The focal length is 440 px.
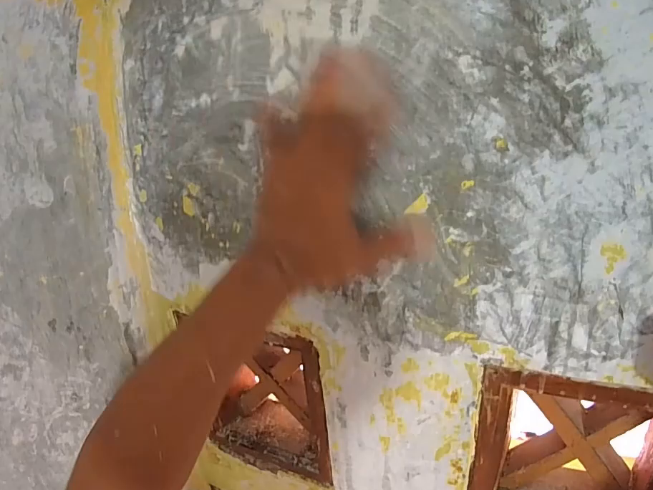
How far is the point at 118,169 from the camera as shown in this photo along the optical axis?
476 mm

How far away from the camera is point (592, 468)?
0.323m

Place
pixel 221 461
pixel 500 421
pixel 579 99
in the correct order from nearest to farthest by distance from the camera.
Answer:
1. pixel 579 99
2. pixel 500 421
3. pixel 221 461

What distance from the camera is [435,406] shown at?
1.155 feet

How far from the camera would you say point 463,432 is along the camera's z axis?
343 millimetres

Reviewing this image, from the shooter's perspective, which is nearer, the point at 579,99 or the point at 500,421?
the point at 579,99

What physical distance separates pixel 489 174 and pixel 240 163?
21.4 centimetres

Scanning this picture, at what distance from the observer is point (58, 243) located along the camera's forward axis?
0.413 meters

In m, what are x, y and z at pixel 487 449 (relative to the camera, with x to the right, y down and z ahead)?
(0.143, 0.179, 0.341)

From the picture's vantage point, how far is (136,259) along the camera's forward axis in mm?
509

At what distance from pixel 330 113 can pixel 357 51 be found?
53 mm

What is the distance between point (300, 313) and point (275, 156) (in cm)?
14.4

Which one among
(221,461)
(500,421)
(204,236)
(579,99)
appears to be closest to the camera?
(579,99)

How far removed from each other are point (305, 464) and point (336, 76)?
0.420 metres

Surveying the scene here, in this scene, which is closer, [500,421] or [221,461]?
[500,421]

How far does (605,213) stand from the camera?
0.244 metres

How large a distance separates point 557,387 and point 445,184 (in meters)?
0.178

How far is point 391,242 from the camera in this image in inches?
13.08

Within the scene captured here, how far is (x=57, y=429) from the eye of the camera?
40.0cm

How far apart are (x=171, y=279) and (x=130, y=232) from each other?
0.082 m

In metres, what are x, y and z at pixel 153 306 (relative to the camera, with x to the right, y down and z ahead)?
(-0.220, 0.073, 0.523)

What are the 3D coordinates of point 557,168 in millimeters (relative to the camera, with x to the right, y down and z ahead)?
(148, -54, 256)
